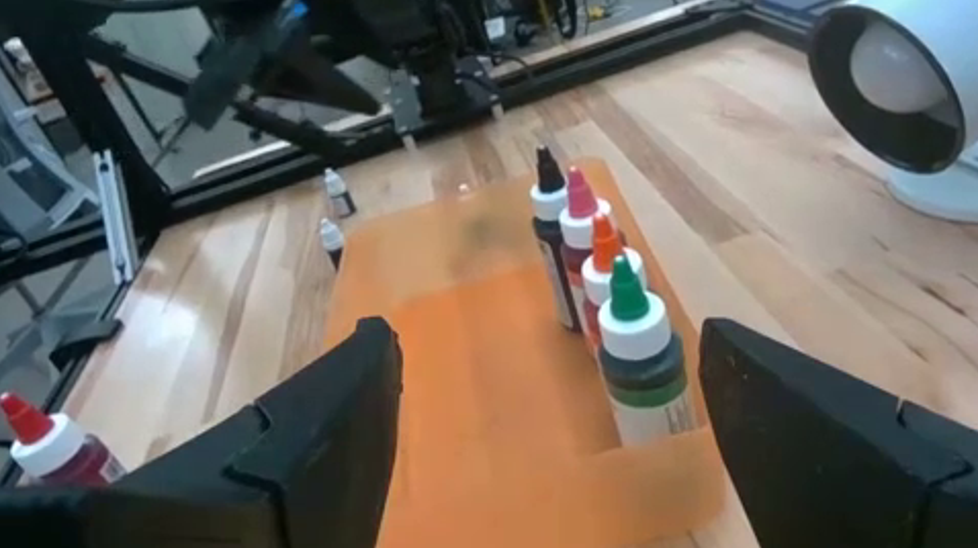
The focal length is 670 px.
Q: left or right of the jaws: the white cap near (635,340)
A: right
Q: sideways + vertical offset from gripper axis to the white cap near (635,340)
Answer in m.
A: right 0.046 meters, then down 0.075 meters
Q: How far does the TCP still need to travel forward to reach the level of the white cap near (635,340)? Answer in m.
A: approx. 0.132 meters
